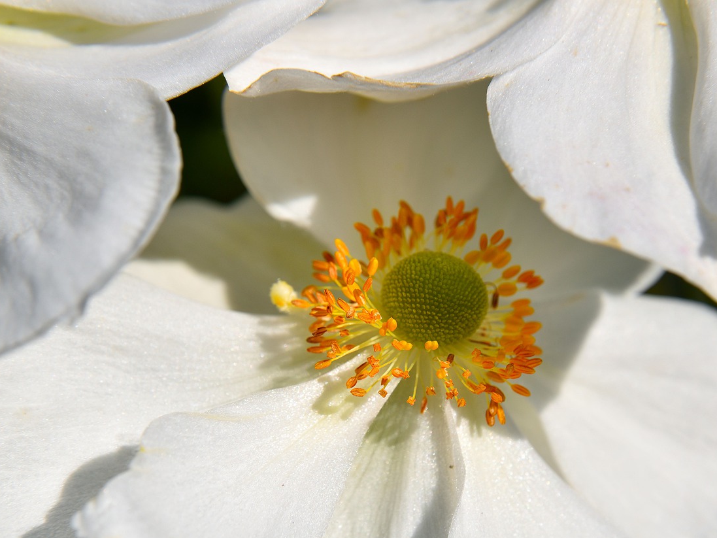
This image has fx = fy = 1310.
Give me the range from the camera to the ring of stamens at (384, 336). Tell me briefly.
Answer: Somewhere near 9.9 centimetres.
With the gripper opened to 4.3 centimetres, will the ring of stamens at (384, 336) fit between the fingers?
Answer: yes
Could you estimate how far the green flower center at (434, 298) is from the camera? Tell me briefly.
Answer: About 9.6 centimetres.
